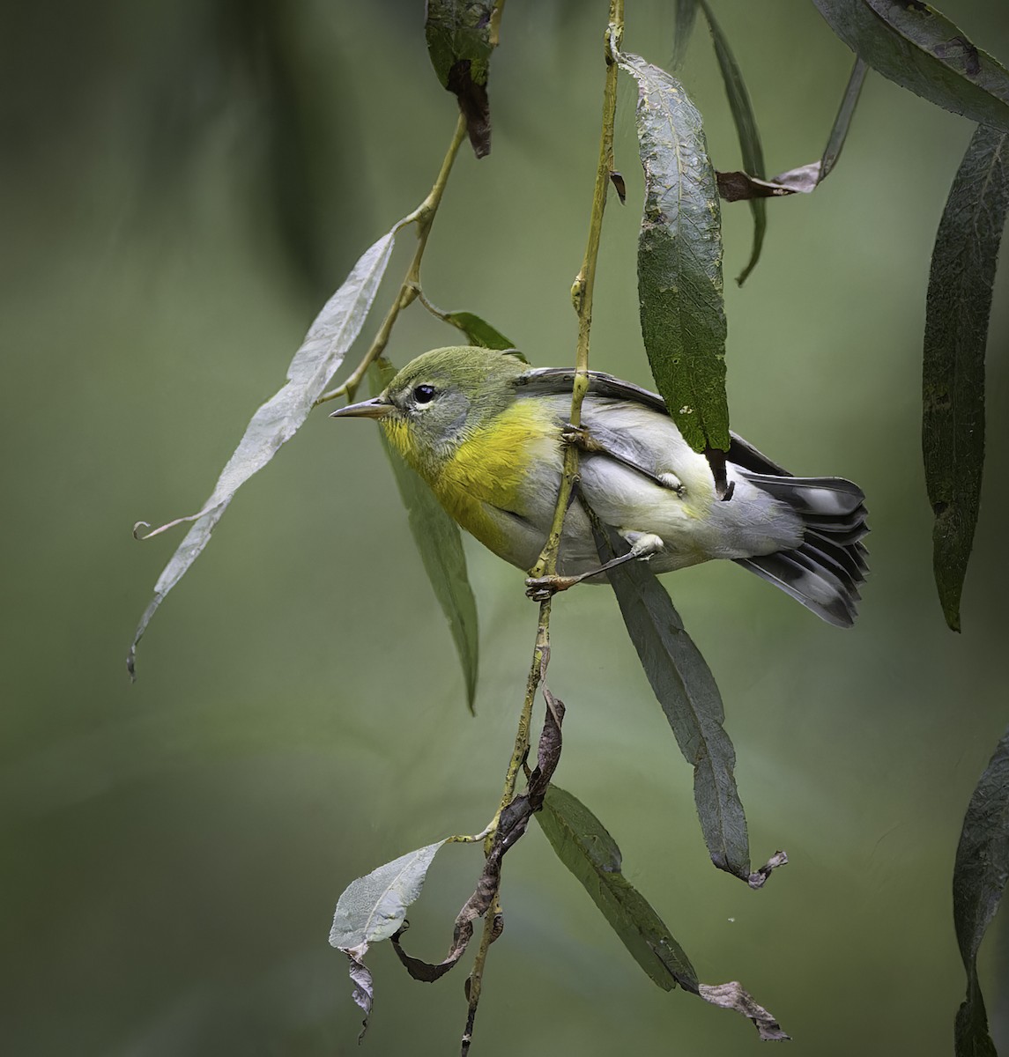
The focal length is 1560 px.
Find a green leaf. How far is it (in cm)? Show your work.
Pixel: (960, 354)
Opposite edges: (946, 620), (981, 126)
Span in pixels = sqrt((981 - 946)^2 + (620 - 126)^2) = 495 px
Real span ≈ 9.4 cm
Distance from the camera = focal length * real span / span in pixels = 1560 * 9.4 / 495 = 29.6 cm
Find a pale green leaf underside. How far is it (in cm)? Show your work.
Pixel: (279, 412)
Opposite edges: (127, 666), (396, 225)
Span in pixels = sqrt((396 - 127)^2 + (666 - 225)^2) = 517 px
Real span ≈ 9.4 cm
Distance from the camera = focal length * real span / span in pixels = 1560 * 9.4 / 517 = 28.4 cm
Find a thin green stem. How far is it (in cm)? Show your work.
Pixel: (566, 496)
Opposite edges: (463, 1051), (618, 0)
Span in pixels = sqrt((618 - 463)^2 + (1051 - 0)^2) = 1062 px
Real span ≈ 18.8 cm
Distance from the camera = focal length * real span / span in pixels = 1560 * 18.8 / 1062 = 27.6 cm
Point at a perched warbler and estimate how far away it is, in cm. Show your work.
Pixel: (621, 476)
Opposite edges: (333, 413), (862, 561)
Span in pixels = sqrt((862 - 333)^2 + (561 - 413)^2) = 549 px
Real span ≈ 11.4 cm
Distance from the camera = focal length * real span / span in pixels = 1560 * 11.4 / 549 = 32.4 cm
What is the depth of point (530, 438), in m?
0.319
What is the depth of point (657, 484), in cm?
31.7
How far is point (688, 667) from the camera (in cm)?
29.7
